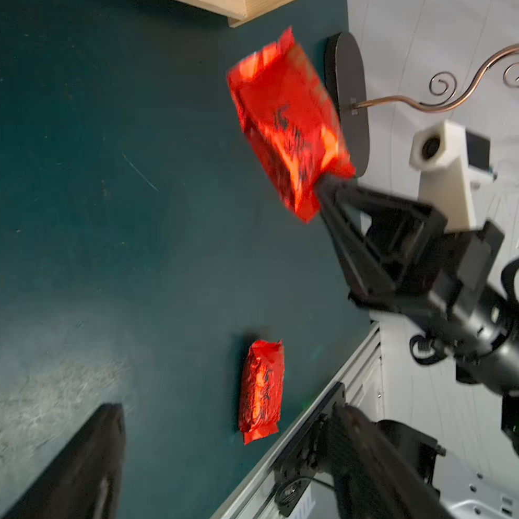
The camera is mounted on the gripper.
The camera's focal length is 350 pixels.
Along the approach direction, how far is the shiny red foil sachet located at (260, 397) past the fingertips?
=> Still 181mm.
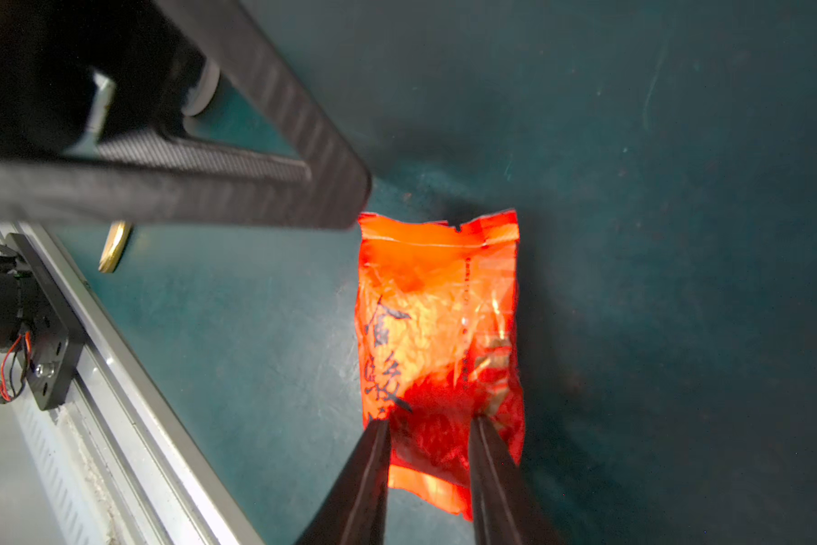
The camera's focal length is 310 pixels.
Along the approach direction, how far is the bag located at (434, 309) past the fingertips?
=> Still 13mm.
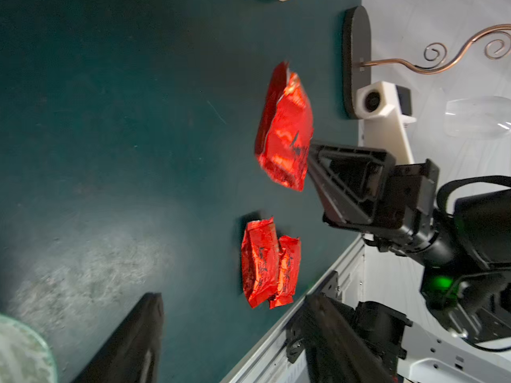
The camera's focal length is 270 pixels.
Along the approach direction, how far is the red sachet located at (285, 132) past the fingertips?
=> Still 120mm.
